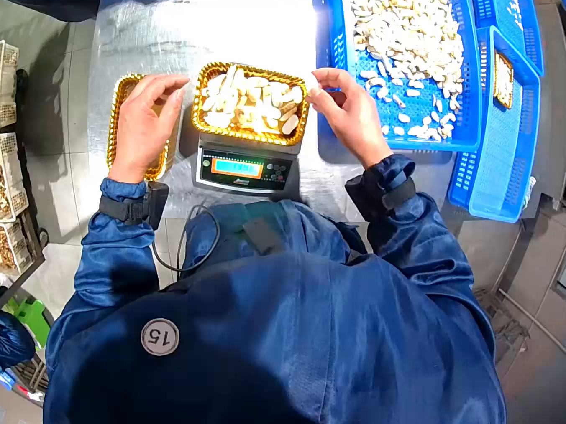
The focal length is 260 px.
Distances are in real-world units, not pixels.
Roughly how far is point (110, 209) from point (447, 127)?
0.784 metres

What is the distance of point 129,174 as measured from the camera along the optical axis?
0.275 metres

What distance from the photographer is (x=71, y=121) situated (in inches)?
39.03

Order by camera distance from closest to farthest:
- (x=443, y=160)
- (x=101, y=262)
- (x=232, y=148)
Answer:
(x=101, y=262)
(x=232, y=148)
(x=443, y=160)

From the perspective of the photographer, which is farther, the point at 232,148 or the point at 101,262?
the point at 232,148

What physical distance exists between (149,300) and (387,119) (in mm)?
601

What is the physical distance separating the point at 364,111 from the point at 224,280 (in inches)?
10.22

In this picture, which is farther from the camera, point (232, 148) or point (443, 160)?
point (443, 160)

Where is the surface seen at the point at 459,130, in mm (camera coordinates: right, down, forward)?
(507, -222, 578)

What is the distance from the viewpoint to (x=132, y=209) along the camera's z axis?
0.960 ft

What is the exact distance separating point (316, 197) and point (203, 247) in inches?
11.56

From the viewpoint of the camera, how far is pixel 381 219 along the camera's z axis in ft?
1.118

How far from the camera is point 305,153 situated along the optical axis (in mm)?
564

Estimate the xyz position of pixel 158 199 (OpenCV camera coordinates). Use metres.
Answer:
(-0.176, -0.017, 0.336)

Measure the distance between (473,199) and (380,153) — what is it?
0.485 metres

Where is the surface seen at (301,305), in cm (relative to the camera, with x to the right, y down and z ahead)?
(1.4, 6.6, 17.3)

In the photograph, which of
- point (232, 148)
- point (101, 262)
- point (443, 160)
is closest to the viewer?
point (101, 262)

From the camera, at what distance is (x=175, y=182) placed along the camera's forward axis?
52.7 cm

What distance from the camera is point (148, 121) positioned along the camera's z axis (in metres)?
0.263

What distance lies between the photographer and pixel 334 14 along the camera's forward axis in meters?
0.439

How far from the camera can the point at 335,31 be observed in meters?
0.456

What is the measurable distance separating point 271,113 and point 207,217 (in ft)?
0.729
